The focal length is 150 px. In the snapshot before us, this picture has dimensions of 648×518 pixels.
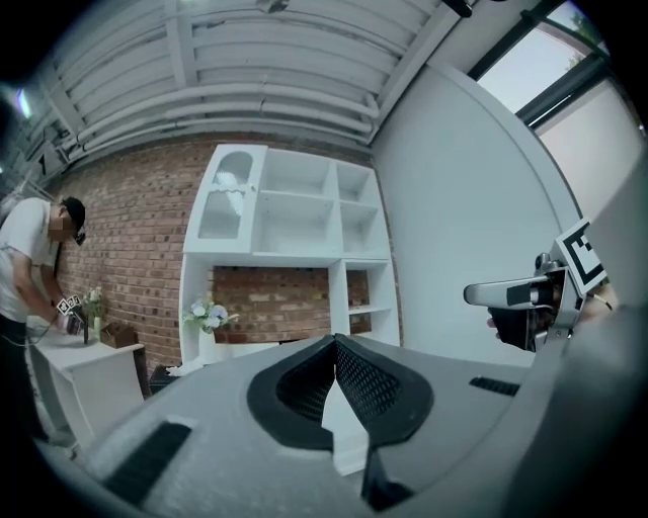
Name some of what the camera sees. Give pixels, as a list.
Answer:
- box (158, 377)

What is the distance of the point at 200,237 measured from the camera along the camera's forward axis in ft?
1.72

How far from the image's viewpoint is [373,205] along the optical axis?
2.743 ft

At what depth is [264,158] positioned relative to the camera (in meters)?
0.69

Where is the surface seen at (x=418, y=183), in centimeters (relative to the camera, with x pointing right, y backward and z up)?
(63.6, -92.0, 52.9)

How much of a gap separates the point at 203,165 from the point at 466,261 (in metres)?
1.85

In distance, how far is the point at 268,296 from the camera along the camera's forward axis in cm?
83.4

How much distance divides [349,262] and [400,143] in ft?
3.76

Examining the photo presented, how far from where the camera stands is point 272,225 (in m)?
0.88

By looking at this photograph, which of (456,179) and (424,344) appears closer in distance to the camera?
(456,179)

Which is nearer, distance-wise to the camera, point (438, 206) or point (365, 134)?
point (438, 206)

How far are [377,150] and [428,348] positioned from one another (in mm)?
1794

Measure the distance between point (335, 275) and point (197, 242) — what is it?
25.40 inches

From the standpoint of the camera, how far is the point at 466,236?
0.64 m

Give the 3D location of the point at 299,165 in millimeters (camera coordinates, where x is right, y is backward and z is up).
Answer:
(-176, -847, 575)

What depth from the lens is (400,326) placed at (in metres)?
1.04

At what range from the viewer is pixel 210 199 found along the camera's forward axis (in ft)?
1.86
